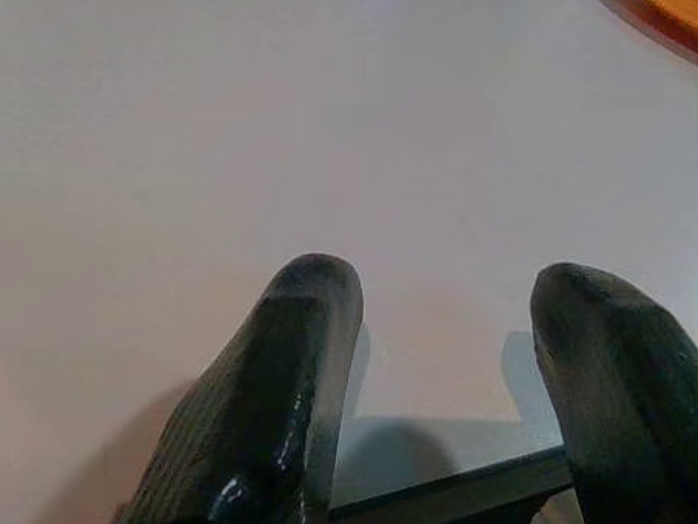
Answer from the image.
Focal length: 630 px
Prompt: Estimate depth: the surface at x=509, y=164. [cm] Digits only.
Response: 19.4

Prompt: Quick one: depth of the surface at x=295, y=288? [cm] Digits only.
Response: 8.8

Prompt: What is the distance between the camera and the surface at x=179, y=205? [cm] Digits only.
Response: 15.6

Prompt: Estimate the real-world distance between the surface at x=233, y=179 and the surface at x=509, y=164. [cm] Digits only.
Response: 8.6

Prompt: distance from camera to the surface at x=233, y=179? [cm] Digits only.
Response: 16.6

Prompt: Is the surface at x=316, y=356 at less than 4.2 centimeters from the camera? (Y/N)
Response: N

